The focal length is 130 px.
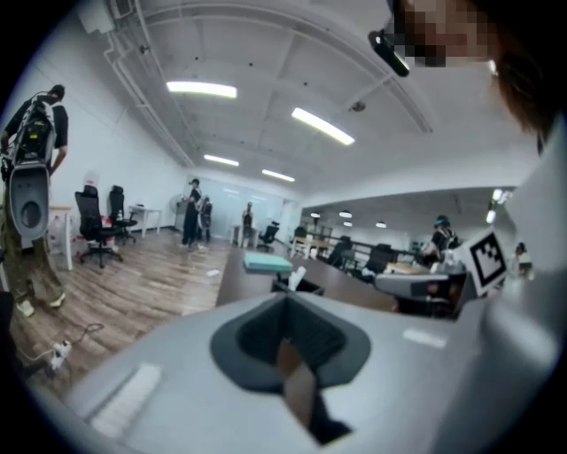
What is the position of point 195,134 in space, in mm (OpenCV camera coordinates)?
(-3208, -3359, 3704)

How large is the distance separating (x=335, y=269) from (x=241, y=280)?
768mm

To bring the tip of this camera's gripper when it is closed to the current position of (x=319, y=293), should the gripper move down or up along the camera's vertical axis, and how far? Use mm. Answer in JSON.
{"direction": "down", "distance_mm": 94}

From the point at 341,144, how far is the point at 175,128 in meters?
4.906

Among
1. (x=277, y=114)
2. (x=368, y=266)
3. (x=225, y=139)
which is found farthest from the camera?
(x=225, y=139)

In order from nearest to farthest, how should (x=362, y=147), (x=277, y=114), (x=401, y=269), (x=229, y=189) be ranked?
1. (x=401, y=269)
2. (x=277, y=114)
3. (x=362, y=147)
4. (x=229, y=189)

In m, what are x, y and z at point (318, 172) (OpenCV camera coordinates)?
(1.447, -2.336, 5.341)

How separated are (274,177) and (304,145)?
85.54 inches

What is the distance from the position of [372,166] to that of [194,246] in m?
5.106

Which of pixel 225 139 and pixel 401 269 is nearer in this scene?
pixel 401 269

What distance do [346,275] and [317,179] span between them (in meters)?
5.108

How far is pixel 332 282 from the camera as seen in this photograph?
0.701 metres

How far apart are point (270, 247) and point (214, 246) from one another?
2.064 m

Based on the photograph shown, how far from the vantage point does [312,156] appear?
4.406 meters

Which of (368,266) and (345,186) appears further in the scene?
(345,186)

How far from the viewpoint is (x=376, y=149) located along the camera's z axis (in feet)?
9.215

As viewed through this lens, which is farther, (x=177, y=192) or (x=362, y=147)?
(x=177, y=192)

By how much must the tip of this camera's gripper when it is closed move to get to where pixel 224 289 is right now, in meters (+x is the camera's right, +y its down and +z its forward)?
(-0.215, 0.162, 0.306)

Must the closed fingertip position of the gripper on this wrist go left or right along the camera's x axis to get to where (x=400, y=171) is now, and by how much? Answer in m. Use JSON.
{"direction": "right", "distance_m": 2.455}

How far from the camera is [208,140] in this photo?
156.60 inches

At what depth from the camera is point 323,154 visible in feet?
13.461

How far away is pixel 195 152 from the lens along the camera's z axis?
4.416 meters

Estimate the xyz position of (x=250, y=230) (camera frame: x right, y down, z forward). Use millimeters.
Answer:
(-1140, 92, 4372)

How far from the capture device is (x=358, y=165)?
3.379m

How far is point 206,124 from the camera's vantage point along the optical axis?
325.9cm

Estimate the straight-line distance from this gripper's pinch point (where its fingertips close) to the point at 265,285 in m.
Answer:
0.452

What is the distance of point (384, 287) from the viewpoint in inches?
5.83
